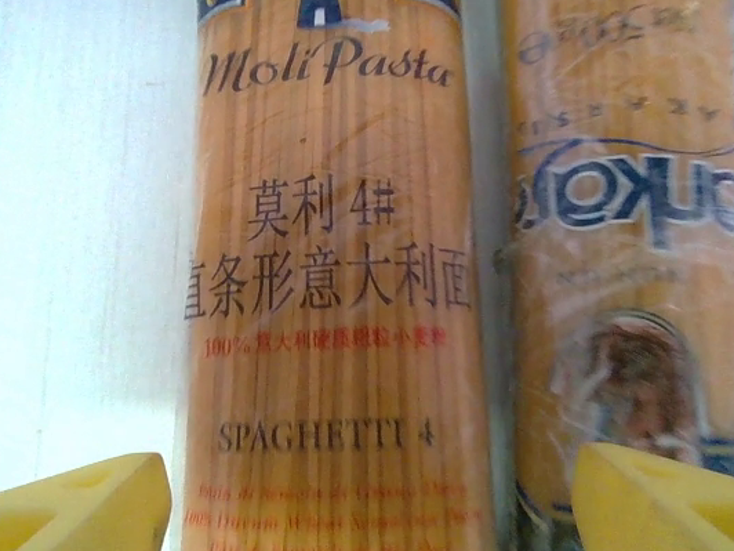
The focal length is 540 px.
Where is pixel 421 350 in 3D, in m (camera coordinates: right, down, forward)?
(0.012, 0.016, 0.119)

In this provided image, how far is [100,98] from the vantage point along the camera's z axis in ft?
0.539

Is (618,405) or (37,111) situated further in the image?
(37,111)

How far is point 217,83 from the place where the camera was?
0.453 ft

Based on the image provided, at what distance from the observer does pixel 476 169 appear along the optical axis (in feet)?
0.491

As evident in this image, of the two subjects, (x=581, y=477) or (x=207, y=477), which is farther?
(x=207, y=477)

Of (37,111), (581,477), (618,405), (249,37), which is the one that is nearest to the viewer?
(581,477)

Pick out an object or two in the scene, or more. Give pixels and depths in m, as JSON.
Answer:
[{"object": "dark blue Moli Pasta pack", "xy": [330, 278], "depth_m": 0.121}]

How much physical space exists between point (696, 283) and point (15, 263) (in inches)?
7.00

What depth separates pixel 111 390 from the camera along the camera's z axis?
0.145m

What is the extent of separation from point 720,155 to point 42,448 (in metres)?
0.188

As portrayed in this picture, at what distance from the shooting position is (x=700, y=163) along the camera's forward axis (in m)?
0.128

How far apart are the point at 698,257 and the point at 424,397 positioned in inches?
2.78

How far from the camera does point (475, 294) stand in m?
0.130

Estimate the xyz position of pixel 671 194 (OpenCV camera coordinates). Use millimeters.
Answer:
(71, -19, 125)

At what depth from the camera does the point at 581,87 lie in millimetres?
135

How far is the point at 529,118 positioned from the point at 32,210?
14.3 cm

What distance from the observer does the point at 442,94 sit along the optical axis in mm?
137
